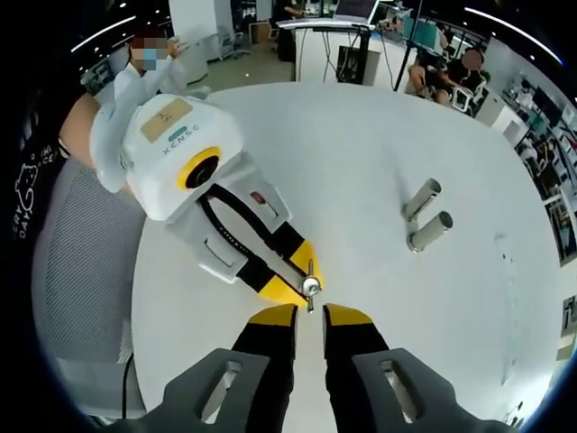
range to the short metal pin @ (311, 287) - 12.5cm.
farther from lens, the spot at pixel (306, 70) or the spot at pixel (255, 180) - The spot at pixel (306, 70).
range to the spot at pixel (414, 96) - 39.7cm.
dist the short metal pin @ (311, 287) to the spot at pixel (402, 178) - 21.6cm.
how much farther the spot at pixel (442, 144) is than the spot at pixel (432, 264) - 10.8cm.
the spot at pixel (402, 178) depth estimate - 24.8cm.
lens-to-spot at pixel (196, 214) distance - 11.9cm.
